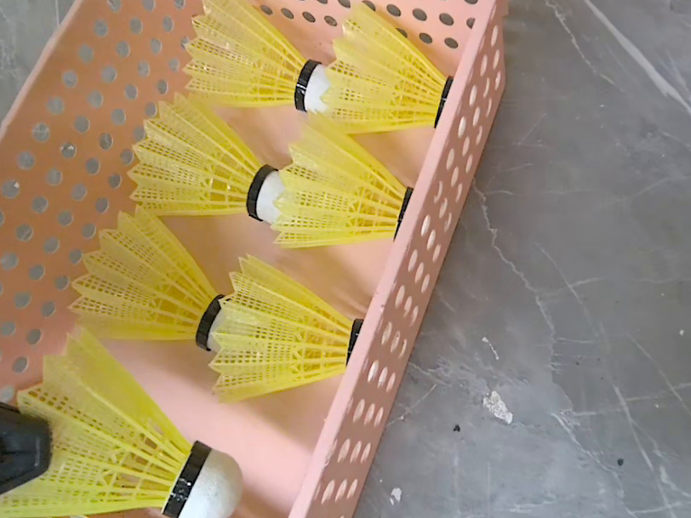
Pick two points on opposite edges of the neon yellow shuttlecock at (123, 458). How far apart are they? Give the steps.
True size ~ 6.1 cm
Endpoints: (51, 430), (237, 504)
Apparent size = sqrt((237 - 51)**2 + (504 - 430)**2) = 200 px
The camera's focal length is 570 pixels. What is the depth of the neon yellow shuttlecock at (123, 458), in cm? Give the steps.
Depth = focal length * true size / apparent size = 570 * 6.1 / 200 = 17.4 cm
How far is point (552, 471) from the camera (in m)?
0.249
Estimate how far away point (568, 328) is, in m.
0.266
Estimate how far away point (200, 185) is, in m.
0.294
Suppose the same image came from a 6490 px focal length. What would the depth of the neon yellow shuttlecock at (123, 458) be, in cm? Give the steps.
Depth = focal length * true size / apparent size = 6490 * 6.1 / 200 = 197.9 cm
